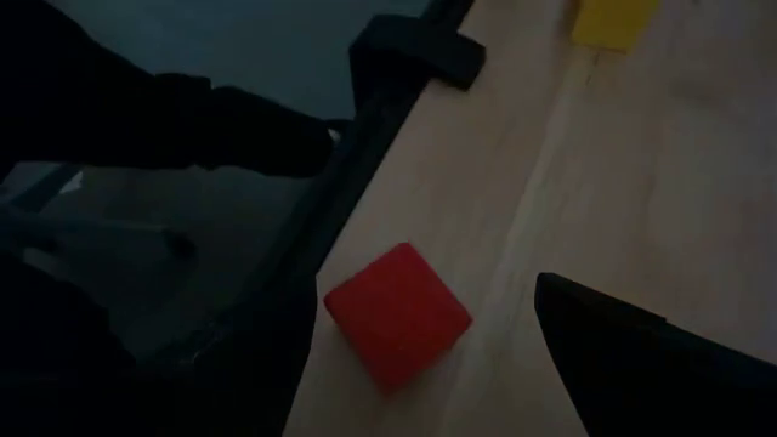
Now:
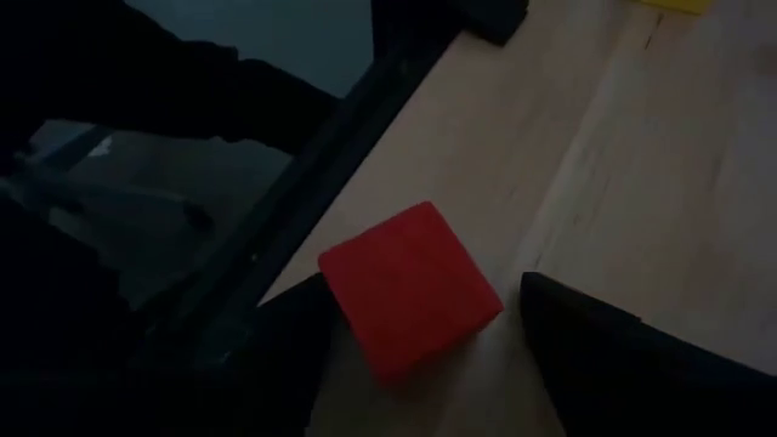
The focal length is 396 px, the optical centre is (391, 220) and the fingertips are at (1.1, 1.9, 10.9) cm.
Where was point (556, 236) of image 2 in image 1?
[524, 255]
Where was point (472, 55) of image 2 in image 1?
[442, 99]
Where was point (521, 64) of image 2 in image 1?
[484, 106]
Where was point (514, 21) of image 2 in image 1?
[474, 69]
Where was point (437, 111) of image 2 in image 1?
[416, 152]
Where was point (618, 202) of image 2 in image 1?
[572, 221]
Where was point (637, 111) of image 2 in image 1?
[584, 140]
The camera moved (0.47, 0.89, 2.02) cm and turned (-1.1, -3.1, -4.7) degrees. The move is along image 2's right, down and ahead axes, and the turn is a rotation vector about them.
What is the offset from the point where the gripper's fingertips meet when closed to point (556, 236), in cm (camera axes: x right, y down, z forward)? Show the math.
Same point in image 1: (524, 255)
Lens distortion: small
Corrected for the turn = (524, 255) rotated by (1.1, 3.1, 4.7) degrees = (545, 260)
Disparity in y = 260 - 236 = 24 px
Pixels from centre = 260 - 220 = 40 px
Depth = (focal length * move down - pixels from centre * move ahead) / disparity = (396 * 0.89 - 40 * 2.02) / 24 = (352.44 - 80.8) / 24 = 271.64 / 24 = 11.3 cm
Right of the camera = (x - centre x) * depth / focal length = (556 - 391) * 11.3 / 396 = 4.7 cm
Down from the camera = (y - centre y) * depth / focal length = (236 - 220) * 11.3 / 396 = 0.5 cm
From the fingertips = (right, down, depth) - fingertips = (4.7, 0.5, 11.3) - (1.1, 1.9, 10.9) = (3.6, -1.4, 0.4) cm
If I closed now, would that point be between the fingertips? maybe
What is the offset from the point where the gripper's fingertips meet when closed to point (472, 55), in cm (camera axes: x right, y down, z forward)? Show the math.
Same point in image 1: (442, 99)
Lens distortion: small
Corrected for the turn = (442, 99) rotated by (1.1, 3.1, 4.7) degrees = (475, 95)
Disparity in y = 95 - 55 = 40 px
Pixels from centre = 95 - 220 = -125 px
Depth = (focal length * move down - pixels from centre * move ahead) / disparity = (396 * 0.89 - (-125) * 2.02) / 40 = (352.44 - (-252.5)) / 40 = 604.94 / 40 = 15.1 cm
Right of the camera = (x - centre x) * depth / focal length = (472 - 391) * 15.1 / 396 = 3.1 cm
Down from the camera = (y - centre y) * depth / focal length = (55 - 220) * 15.1 / 396 = -6.3 cm
From the fingertips = (right, down, depth) - fingertips = (3.1, -6.3, 15.1) - (1.1, 1.9, 10.9) = (2.0, -8.2, 4.2) cm
If I closed now, would that point be between the fingertips? no
